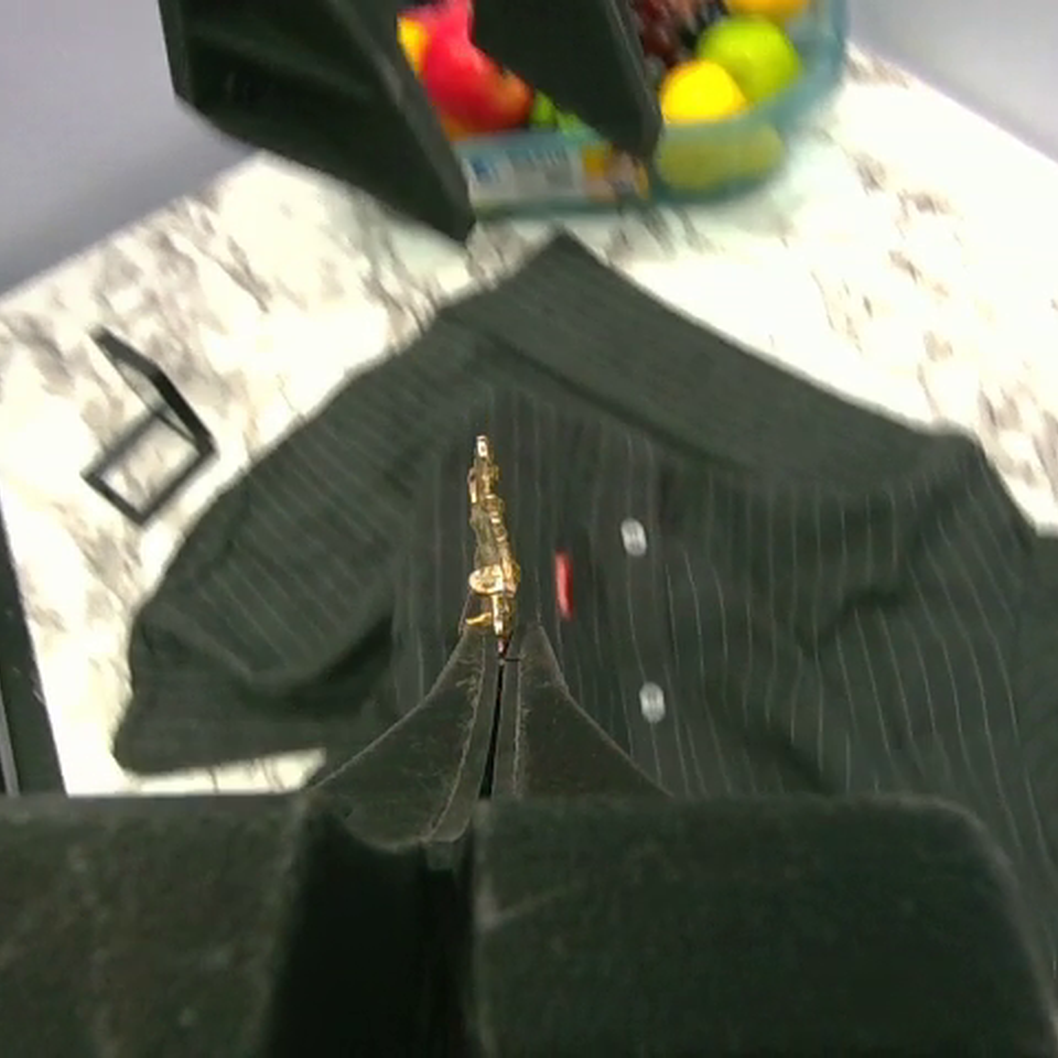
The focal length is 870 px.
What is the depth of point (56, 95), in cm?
65.6
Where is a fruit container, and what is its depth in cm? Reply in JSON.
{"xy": [525, 170], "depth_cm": 56.7}
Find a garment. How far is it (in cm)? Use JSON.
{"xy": [825, 607], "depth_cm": 41.7}
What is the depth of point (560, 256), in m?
0.589
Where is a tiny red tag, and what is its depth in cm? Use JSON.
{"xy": [560, 560], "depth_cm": 40.3}
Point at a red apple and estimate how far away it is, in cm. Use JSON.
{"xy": [477, 93], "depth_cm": 55.8}
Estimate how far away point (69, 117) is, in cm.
67.1
